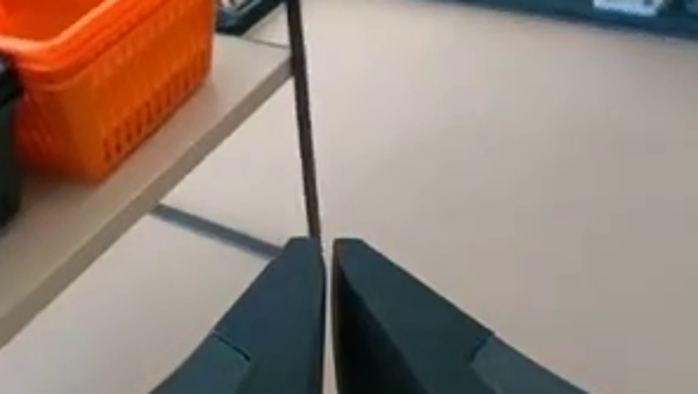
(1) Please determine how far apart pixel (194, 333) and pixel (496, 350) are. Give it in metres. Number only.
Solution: 0.377
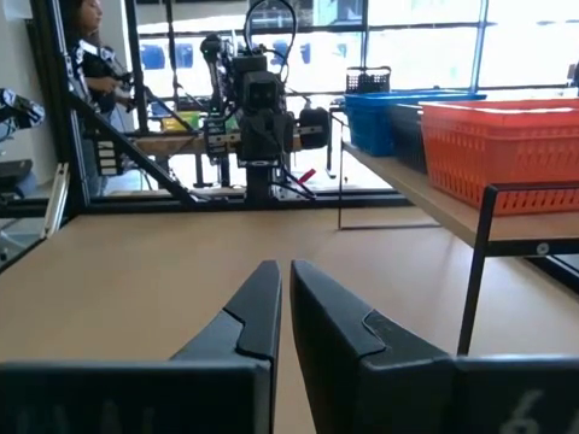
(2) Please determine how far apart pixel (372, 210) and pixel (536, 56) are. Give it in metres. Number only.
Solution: 4.102
